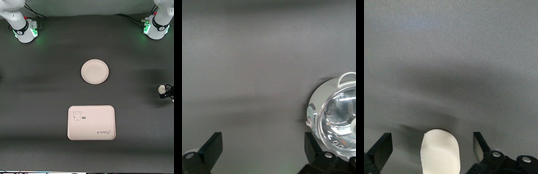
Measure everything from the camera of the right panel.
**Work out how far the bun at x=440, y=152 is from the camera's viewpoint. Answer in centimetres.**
14.2 cm

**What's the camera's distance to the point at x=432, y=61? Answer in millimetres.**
145 mm

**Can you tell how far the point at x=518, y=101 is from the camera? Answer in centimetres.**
16.1 cm

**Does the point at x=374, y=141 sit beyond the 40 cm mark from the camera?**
no

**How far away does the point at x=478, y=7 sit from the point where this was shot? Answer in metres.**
0.130 m

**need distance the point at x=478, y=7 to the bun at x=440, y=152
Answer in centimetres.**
14.4 cm

